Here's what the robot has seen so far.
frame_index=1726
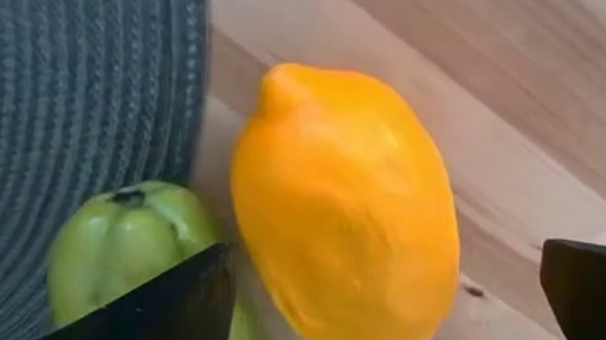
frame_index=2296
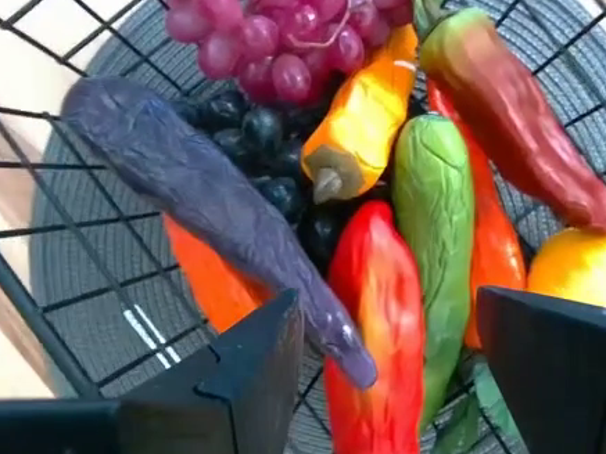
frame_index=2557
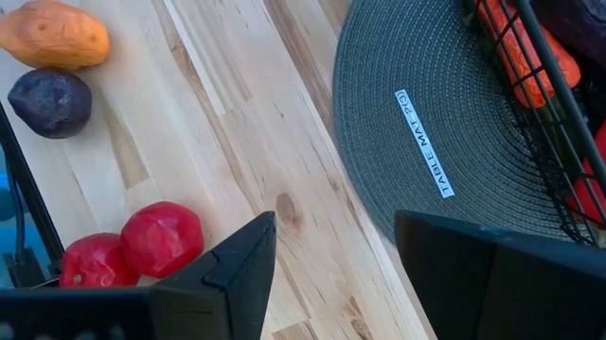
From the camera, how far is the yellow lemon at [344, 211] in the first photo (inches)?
4.2
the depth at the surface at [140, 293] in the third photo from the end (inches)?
3.2
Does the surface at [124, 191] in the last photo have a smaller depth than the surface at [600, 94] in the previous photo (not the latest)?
No
